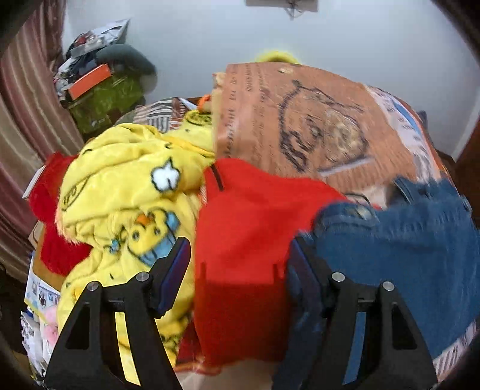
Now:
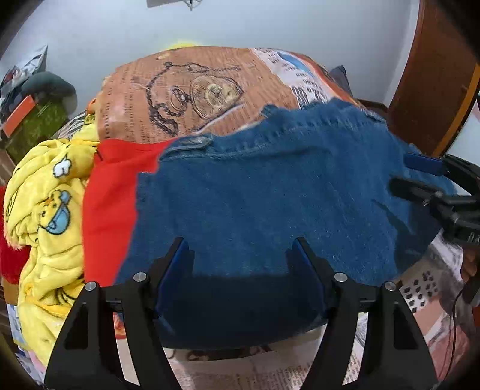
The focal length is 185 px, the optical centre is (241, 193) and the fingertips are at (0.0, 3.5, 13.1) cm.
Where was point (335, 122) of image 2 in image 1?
[452, 221]
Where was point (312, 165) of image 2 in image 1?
[434, 262]
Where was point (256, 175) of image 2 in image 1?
[401, 262]
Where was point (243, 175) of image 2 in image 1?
[390, 259]
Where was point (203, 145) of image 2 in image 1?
[372, 224]
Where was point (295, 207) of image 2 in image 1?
[417, 297]
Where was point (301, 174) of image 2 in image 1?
[426, 269]
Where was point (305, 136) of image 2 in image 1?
[438, 235]
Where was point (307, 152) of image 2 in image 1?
[434, 250]
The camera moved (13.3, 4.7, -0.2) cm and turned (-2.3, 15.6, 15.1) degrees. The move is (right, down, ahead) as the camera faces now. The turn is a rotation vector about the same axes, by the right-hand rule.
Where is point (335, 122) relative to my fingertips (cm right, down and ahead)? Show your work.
Same point in image 1: (452, 221)
Lens distortion: too large to triangulate
Estimated depth ≈ 19.7 cm
Right of the camera ≈ 11.8 cm
Down from the camera ≈ -8.8 cm
From the fingertips = (right, down, depth) - fingertips = (11.8, -8.8, 19.7) - (0.0, 3.5, 13.1) = (11.8, -12.3, 6.6) cm
Would closing now pinch that exact spot? no
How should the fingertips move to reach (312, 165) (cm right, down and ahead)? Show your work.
Same point in image 1: (434, 262)
Lens distortion: too large to triangulate
Estimated depth ≈ 18.0 cm
Right of the camera ≈ 7.4 cm
Down from the camera ≈ -2.9 cm
From the fingertips = (right, down, depth) - fingertips = (7.4, -2.9, 18.0) - (0.0, 3.5, 13.1) = (7.4, -6.4, 4.9) cm
Would closing now pinch that exact spot? no
